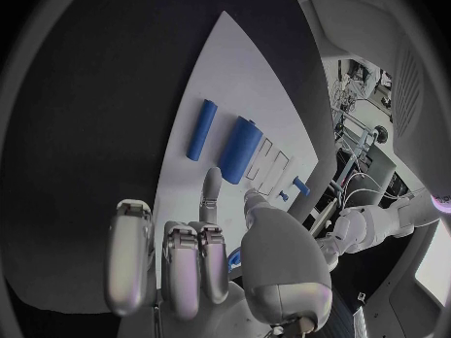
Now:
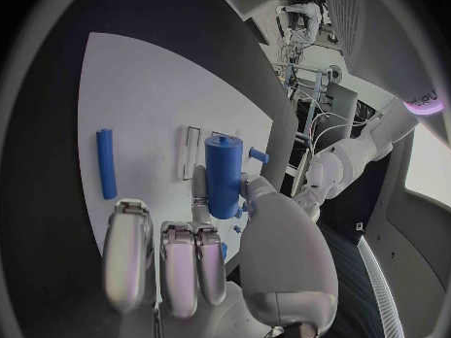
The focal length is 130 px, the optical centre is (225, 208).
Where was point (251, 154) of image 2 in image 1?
[294, 182]
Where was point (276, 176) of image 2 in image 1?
[303, 211]
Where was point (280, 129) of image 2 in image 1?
[321, 171]
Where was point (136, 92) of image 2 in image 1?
[239, 86]
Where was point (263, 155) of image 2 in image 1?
[304, 187]
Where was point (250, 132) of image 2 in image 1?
[300, 163]
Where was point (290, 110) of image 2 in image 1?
[333, 156]
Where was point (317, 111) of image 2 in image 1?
[354, 166]
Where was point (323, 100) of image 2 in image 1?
[362, 159]
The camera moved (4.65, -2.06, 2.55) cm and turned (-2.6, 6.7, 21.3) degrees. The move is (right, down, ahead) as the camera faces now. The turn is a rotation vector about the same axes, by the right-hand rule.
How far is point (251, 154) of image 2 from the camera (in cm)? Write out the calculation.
Same point in image 1: (294, 182)
Lens distortion: too large to triangulate
Depth ~ 27.0 cm
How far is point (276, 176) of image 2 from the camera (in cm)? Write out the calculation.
Same point in image 1: (303, 211)
Lens distortion: too large to triangulate
Depth ~ 52.2 cm
